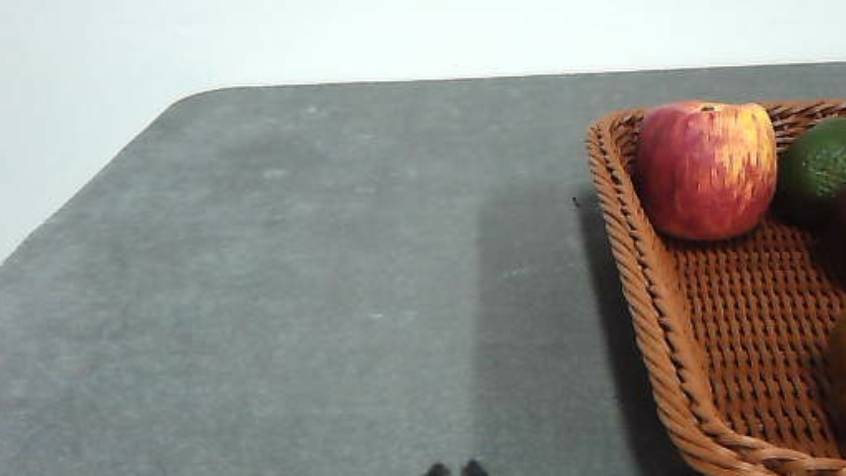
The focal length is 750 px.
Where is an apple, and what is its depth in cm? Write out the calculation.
Pixel: (704, 174)
Edges: (634, 170), (775, 170)
Apparent span = 775 − 634 = 141 px
Physical span ≈ 6.7 cm
Distance = focal length × physical span ÷ apparent span = 750 × 6.7 ÷ 141 = 35.6 cm
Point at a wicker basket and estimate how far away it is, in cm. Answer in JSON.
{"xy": [734, 315], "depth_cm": 34.2}
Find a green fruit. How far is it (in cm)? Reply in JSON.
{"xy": [836, 150], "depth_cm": 37.8}
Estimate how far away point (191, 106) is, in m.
0.681
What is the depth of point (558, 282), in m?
0.391
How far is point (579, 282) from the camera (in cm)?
39.0
